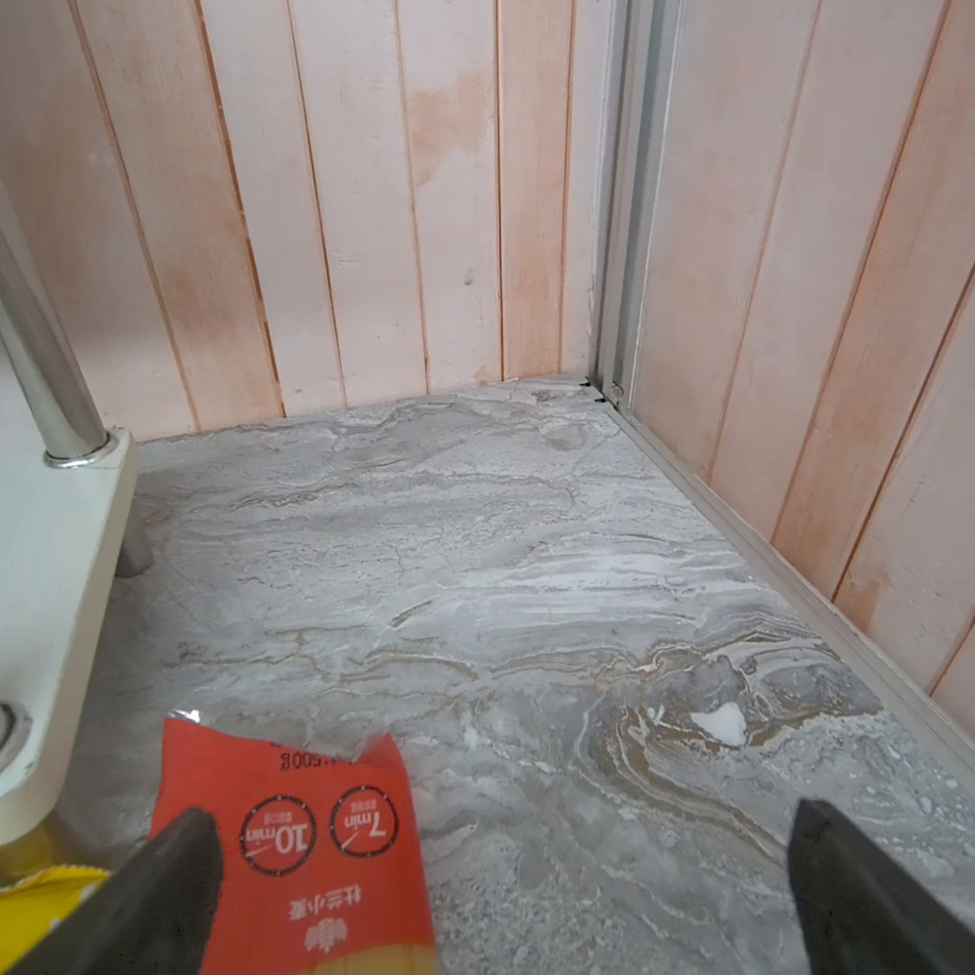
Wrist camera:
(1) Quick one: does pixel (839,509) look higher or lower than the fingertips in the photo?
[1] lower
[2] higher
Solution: 2
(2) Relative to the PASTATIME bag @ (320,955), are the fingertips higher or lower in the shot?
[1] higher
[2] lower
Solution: 1
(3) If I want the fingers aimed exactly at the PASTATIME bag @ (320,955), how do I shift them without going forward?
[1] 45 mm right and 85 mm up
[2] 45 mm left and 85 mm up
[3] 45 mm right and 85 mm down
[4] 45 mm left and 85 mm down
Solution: 4
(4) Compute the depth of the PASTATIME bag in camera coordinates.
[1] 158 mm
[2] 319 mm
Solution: 1
